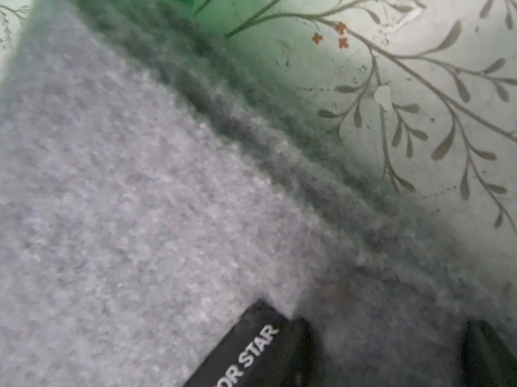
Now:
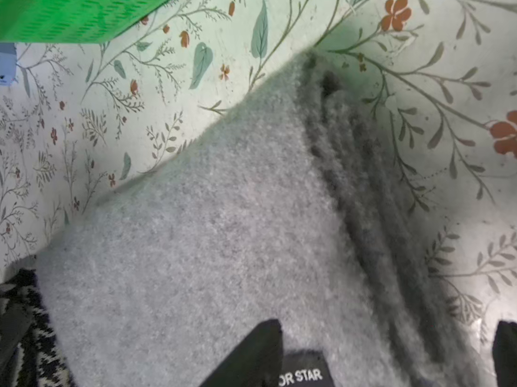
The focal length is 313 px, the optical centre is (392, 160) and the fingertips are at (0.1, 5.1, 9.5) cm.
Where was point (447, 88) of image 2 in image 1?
[463, 82]
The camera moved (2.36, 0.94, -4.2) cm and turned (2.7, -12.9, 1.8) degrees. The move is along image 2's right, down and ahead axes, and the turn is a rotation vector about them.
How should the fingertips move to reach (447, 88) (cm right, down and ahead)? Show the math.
Match in image 1: (463, 82)
Lens distortion: small
Without the rotation = (463, 82) rotated by (-2.7, 12.9, -1.8) degrees = (539, 88)
Shift in x = 539 - 447 = 92 px
Pixels from centre = 539 - 392 = 147 px
Depth = (focal length · move right - pixels from centre · move ahead) / shift = (313 · 2.36 - 147 · (-4.2)) / 92 = (738.68 - (-617.4)) / 92 = 1356.08 / 92 = 14.7 cm
Right of the camera ≈ 2.6 cm
Down from the camera ≈ -3.2 cm
From the fingertips = (right, down, depth) - fingertips = (2.6, -3.2, 14.7) - (0.1, 5.1, 9.5) = (2.5, -8.3, 5.2) cm
Between the fingers? no
